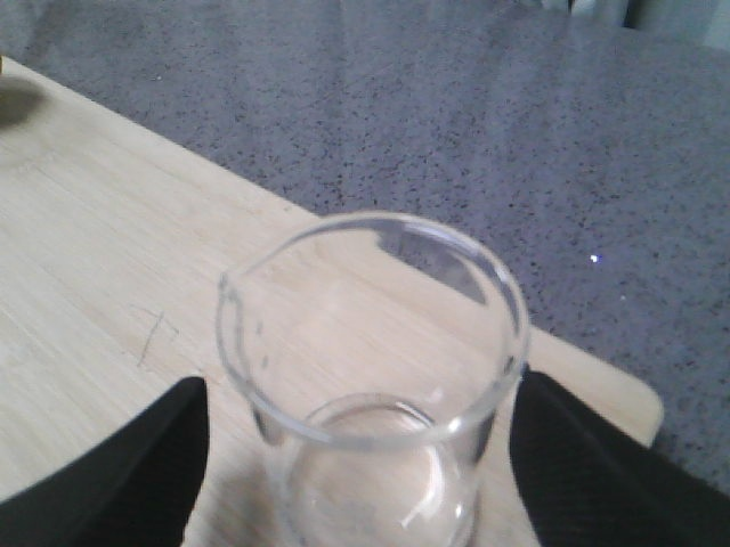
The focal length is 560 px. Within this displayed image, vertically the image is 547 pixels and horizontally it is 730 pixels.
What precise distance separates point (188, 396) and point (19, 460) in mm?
65

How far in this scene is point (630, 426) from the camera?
14.1 centimetres

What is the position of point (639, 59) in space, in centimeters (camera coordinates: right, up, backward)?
(17.4, 13.0, -36.3)

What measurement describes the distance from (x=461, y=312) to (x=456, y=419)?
0.094m

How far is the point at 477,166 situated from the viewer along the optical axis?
0.267m

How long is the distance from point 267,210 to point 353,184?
0.191 ft

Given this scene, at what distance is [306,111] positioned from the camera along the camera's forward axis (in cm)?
31.0

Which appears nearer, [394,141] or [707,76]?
[394,141]

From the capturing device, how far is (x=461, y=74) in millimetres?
346

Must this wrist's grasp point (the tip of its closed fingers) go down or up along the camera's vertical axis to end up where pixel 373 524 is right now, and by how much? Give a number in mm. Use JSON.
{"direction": "down", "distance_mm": 25}

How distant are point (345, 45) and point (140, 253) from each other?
0.249 meters

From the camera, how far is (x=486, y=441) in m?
0.137

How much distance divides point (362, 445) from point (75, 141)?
0.228 meters

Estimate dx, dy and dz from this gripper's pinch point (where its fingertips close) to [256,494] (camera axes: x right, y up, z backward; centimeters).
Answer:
(-2.6, -2.1, -1.0)

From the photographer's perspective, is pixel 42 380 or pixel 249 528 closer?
pixel 249 528

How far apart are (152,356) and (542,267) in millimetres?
140

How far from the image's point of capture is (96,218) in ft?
0.675

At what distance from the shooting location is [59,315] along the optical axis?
0.555 ft

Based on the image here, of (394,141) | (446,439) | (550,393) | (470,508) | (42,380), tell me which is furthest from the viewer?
(394,141)

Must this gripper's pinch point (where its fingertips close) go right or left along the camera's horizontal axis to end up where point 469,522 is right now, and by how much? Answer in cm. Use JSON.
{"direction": "right", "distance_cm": 2.1}

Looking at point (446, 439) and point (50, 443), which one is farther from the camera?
point (50, 443)

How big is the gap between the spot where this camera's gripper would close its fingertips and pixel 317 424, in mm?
28

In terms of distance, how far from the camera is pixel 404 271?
183 mm

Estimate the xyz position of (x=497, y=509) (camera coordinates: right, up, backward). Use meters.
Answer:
(0.028, -0.055, -0.125)

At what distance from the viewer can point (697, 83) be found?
13.25 inches

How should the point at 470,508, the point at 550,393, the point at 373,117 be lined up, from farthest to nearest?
the point at 373,117
the point at 470,508
the point at 550,393

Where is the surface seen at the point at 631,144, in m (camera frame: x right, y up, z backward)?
(0.132, 0.059, -0.283)
